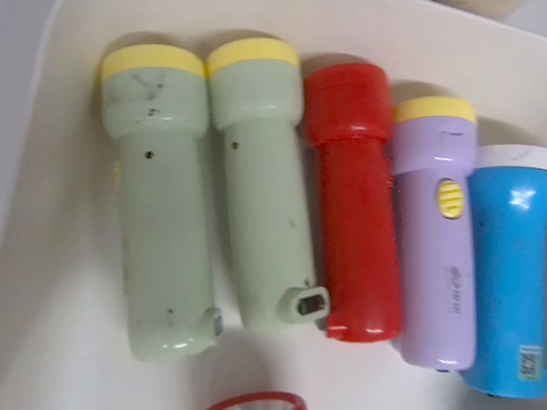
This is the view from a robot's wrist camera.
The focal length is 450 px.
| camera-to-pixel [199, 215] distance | 189 mm |
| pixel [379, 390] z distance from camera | 226 mm |
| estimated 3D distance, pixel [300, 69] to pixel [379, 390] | 154 mm |
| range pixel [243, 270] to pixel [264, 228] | 19 mm |
